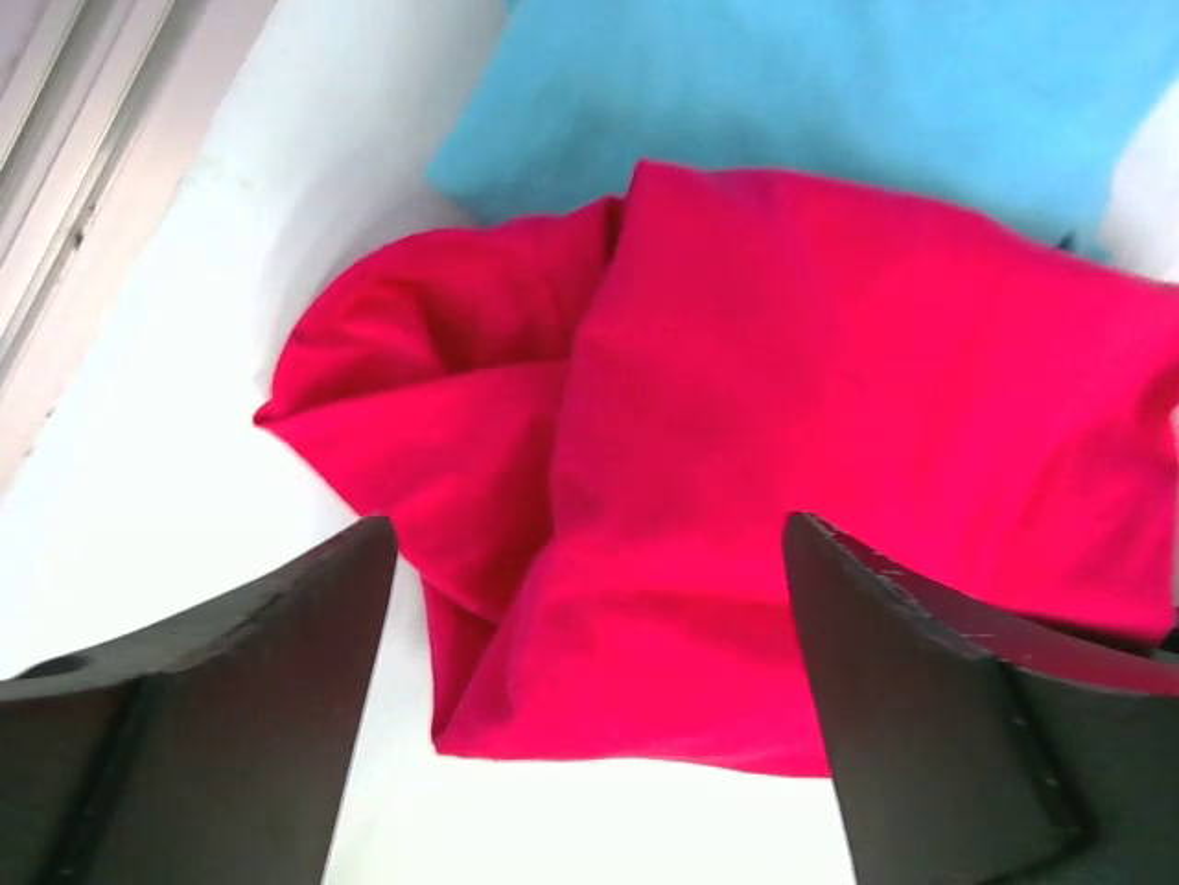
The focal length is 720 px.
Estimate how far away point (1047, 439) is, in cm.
22.0
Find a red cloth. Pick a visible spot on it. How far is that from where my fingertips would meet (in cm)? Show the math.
Where the fingertips would meet: pixel (586, 534), depth ≈ 14.9 cm
Red cloth: pixel (592, 404), depth ≈ 19.7 cm
Forward = object depth − fingertip depth = 19.7 − 14.9 = 4.8 cm
Right of the fingertips ≈ 0.1 cm
Down from the fingertips ≈ -3.0 cm
Distance = √(forward² + right² + down²) = √(4.8² + 0.1² + (-3.0)²) = 5.7 cm
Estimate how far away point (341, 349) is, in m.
0.229
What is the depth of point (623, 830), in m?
0.298
